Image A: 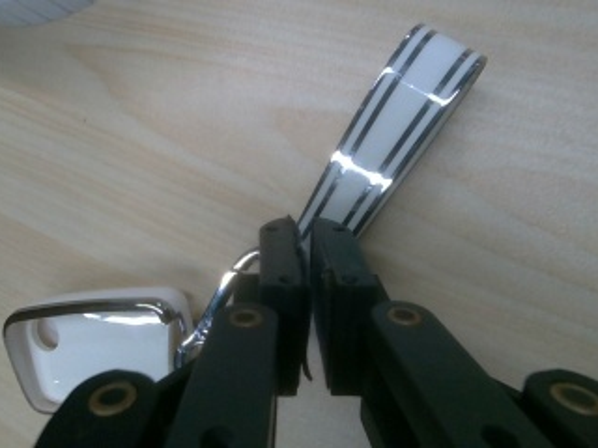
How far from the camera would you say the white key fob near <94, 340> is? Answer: Approx. 0.107m
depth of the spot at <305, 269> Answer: Approx. 0.082m
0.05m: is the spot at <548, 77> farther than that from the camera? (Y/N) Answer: Y
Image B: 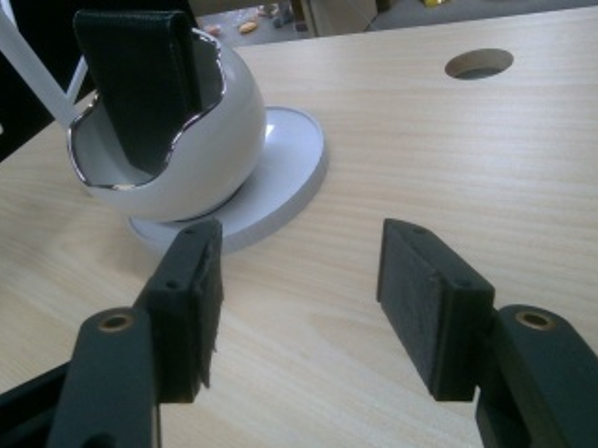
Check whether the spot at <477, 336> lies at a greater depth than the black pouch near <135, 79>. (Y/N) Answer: N
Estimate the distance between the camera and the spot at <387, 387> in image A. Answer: Approx. 0.065m
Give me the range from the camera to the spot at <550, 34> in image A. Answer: Approx. 0.101m
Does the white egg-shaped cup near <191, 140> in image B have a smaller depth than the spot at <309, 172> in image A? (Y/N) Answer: N
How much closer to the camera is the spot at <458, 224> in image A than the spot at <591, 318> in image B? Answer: 0.067m
